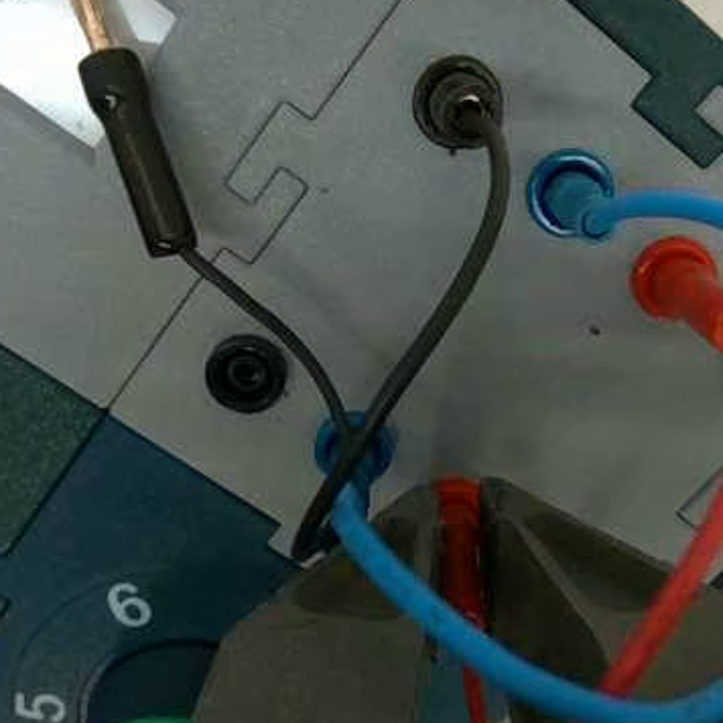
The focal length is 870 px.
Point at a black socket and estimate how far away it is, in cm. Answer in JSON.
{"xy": [244, 366], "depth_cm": 14.8}
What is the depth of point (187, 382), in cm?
15.0
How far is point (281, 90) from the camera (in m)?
0.133
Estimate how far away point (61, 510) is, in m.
0.158
